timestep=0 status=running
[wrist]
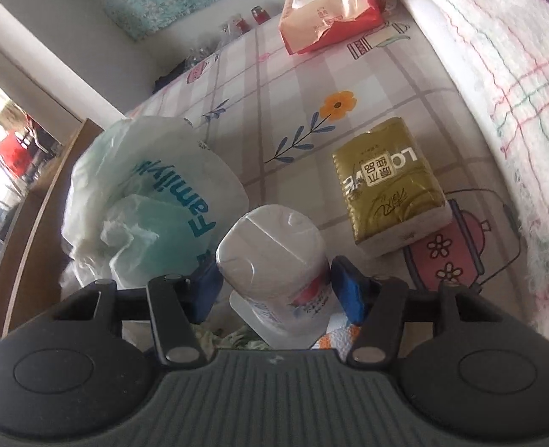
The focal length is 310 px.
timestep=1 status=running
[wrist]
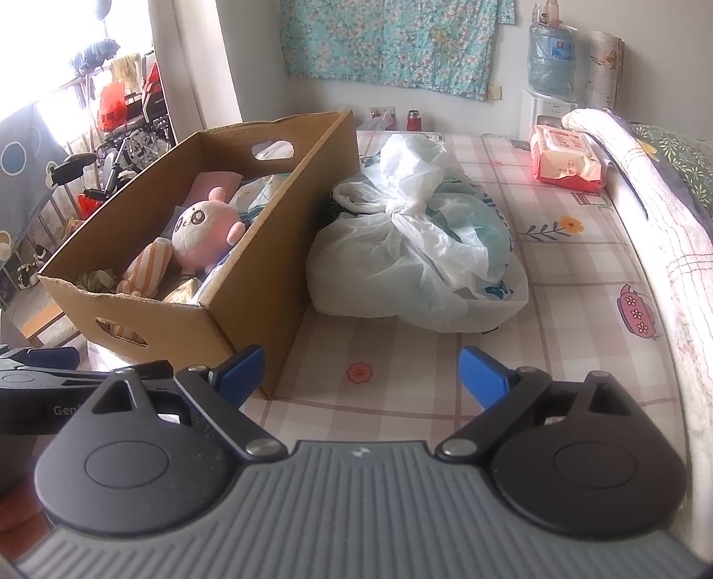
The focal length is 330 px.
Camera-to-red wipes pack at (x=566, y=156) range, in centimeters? roughly 43.7 cm
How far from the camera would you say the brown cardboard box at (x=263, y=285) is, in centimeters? roughly 24.4 cm
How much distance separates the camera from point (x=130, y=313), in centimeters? roughly 21.0 cm
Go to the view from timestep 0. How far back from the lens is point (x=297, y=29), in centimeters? roughly 31.4 cm
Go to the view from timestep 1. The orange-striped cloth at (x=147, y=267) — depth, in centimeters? roughly 32.1 cm
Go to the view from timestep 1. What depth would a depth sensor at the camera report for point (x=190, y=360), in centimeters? roughly 23.0 cm
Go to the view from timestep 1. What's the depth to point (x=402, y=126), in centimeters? roughly 200.5 cm
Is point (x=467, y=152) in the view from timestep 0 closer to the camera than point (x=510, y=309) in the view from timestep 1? yes
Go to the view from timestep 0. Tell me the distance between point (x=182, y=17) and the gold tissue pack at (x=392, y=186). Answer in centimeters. roughly 209.4 cm
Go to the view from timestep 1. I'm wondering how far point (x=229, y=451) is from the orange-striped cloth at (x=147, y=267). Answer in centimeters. roughly 34.4 cm
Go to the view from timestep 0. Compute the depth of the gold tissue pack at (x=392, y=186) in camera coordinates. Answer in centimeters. roughly 16.7 cm
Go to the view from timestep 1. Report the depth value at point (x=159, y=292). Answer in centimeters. roughly 34.6 cm
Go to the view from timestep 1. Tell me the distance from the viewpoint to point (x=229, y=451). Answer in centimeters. roughly 5.7 cm
